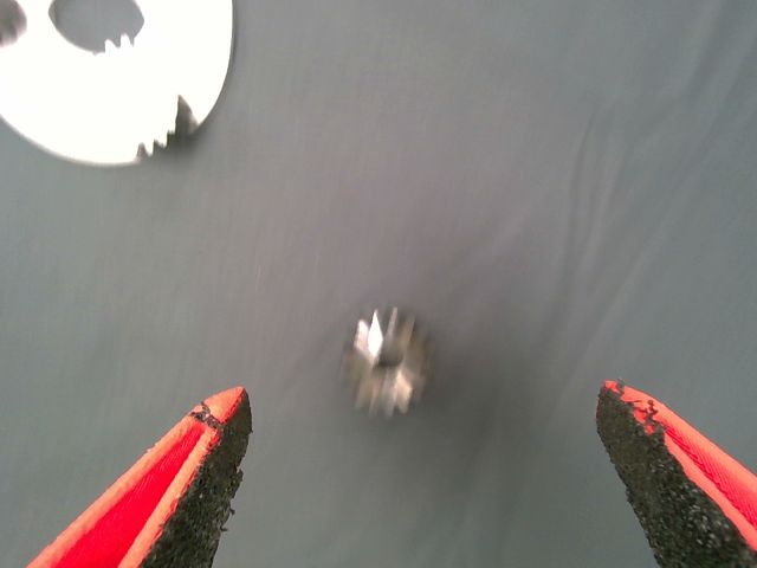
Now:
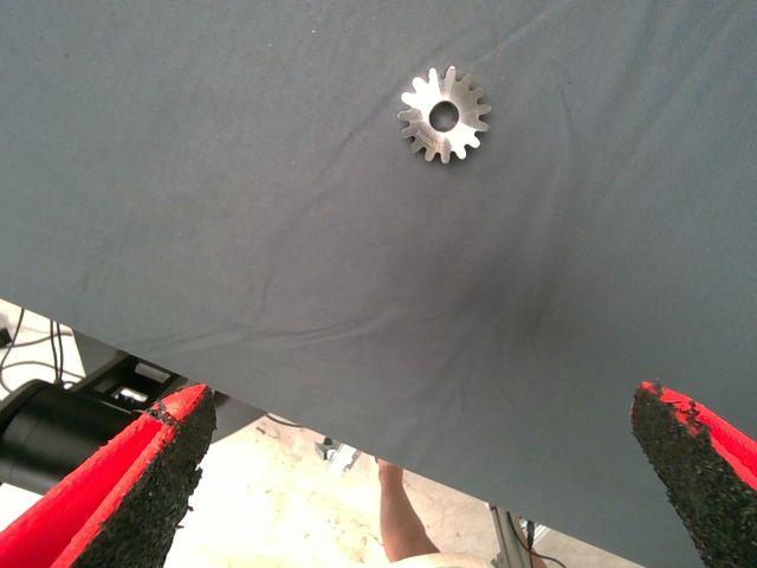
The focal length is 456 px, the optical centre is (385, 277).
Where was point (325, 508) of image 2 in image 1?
out of view
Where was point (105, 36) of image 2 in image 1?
[48, 287]
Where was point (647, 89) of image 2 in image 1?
[572, 321]
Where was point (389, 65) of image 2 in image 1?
[333, 309]
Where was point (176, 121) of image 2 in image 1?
[114, 364]
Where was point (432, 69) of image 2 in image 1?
[373, 313]
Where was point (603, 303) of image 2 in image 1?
[561, 521]
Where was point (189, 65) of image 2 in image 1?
[133, 312]
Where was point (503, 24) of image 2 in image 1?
[437, 273]
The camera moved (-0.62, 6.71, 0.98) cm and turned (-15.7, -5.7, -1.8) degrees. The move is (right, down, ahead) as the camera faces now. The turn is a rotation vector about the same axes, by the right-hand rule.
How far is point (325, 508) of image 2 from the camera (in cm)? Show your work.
In image 1: out of view, so can't triangulate
Estimated depth ≈ 169.1 cm
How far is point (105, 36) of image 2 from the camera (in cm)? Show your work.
In image 1: (48, 287)
Lens distortion: small
With the camera's turn undone = (48, 287) rotated by (15.7, 5.7, 1.8) degrees = (106, 153)
Shift in y = 153 − 36 = 117 px
Pixels from centre = 153 − 277 = -124 px
Depth = (focal length × move down − pixels from centre × move ahead) ÷ shift = (456 × 6.71 − (-124) × 0.98) ÷ 117 = (3059.76 − (-121.52)) ÷ 117 = 3181.28 ÷ 117 = 27.2 cm
